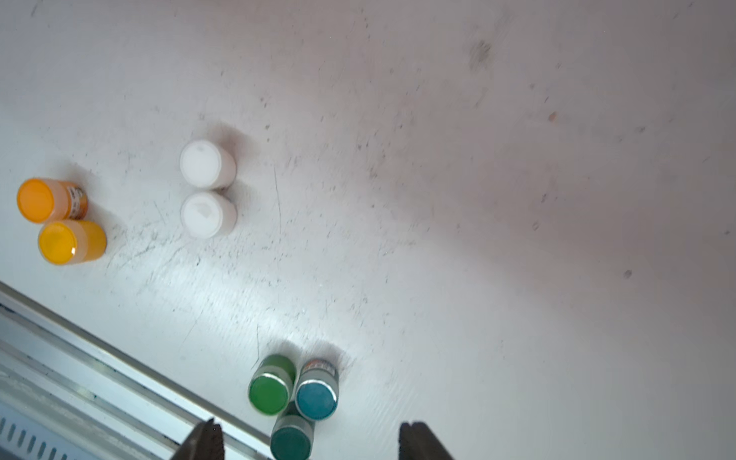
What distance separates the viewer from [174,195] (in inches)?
10.52

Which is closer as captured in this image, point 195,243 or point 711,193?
point 195,243

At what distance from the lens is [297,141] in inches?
10.82

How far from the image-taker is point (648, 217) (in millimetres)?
299

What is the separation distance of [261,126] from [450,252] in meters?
0.18

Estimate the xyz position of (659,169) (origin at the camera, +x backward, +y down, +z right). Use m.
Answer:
(-0.299, -0.041, 0.218)

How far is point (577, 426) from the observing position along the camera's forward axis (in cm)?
30.0

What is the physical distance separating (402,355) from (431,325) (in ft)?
0.11

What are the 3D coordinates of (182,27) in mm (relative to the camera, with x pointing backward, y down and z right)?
(-264, -154, -153)

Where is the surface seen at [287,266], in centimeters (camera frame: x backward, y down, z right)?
(-27.7, 2.9, -7.0)

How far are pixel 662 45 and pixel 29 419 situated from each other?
597 mm

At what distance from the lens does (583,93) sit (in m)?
0.29

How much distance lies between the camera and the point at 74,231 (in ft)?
0.76

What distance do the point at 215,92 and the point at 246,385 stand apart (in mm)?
233

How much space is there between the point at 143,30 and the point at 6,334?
282 mm

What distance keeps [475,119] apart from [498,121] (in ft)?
0.06

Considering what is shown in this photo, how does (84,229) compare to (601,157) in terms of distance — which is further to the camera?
(601,157)

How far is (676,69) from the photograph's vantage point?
0.30 metres

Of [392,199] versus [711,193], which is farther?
[711,193]

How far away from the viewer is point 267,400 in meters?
0.24

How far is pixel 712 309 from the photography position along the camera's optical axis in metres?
0.31
